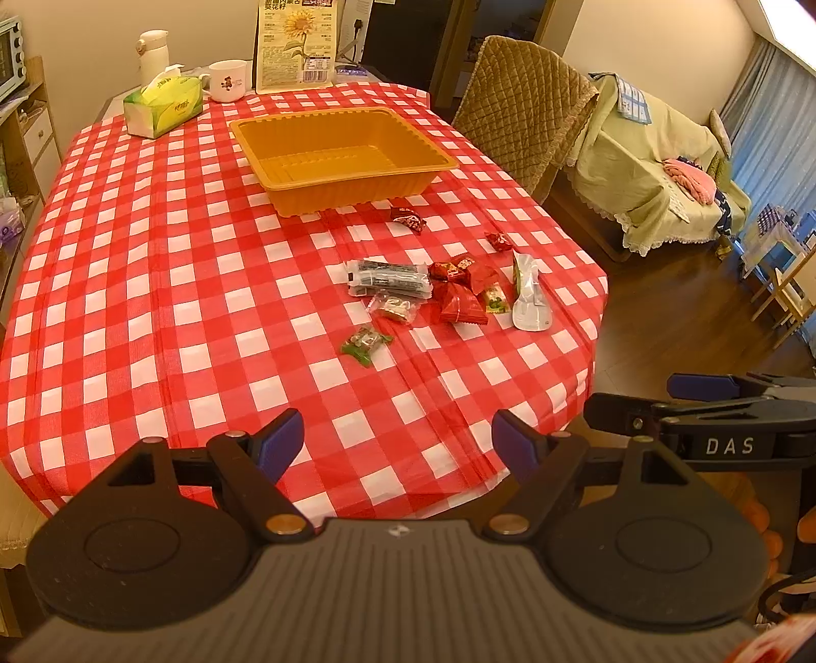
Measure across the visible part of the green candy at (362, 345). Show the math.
Physical span ≈ 3.4 cm
Edges: (353, 358), (376, 329)
Span in the image = sqrt((376 - 353)^2 + (358 - 329)^2) = 37 px
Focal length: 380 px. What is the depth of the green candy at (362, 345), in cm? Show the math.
Distance from the camera = focal length * physical span / span in the image = 380 * 3.4 / 37 = 34.9 cm
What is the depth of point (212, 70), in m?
0.590
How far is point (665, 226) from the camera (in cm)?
169.8
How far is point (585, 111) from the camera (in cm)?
84.4
